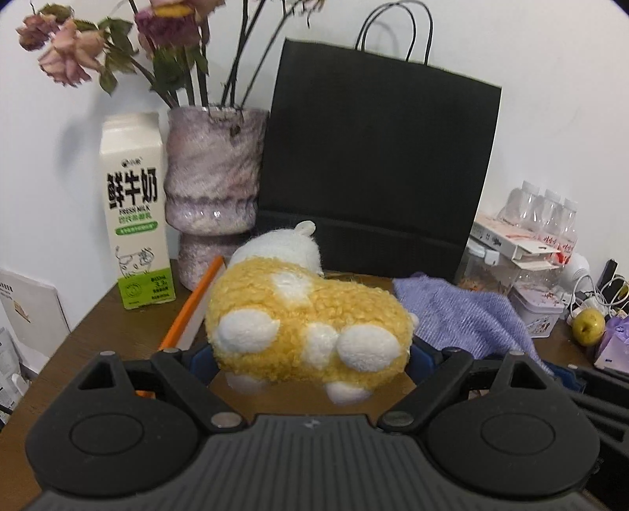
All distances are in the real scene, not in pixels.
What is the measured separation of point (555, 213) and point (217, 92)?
61.1 centimetres

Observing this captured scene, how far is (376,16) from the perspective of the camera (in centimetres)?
29.5

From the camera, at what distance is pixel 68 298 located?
53.2cm

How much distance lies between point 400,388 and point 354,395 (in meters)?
0.183

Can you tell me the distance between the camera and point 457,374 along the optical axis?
0.076 metres

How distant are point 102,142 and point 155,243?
0.438 feet

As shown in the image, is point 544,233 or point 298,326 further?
point 544,233

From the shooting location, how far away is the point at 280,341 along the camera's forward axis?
10.1cm

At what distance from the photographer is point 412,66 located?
24.8 cm

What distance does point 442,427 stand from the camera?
53 millimetres

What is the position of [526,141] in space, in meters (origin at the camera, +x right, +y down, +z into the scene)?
(0.356, -0.202, 0.363)

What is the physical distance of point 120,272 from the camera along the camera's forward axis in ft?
0.957

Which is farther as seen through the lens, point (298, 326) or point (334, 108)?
point (334, 108)

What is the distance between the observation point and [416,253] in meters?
0.332

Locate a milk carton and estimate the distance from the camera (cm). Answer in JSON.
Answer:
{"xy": [135, 212], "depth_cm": 27.5}

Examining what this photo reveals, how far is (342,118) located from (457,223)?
175 mm

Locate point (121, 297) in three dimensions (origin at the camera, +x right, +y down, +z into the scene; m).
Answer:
(-0.257, 0.048, 0.333)
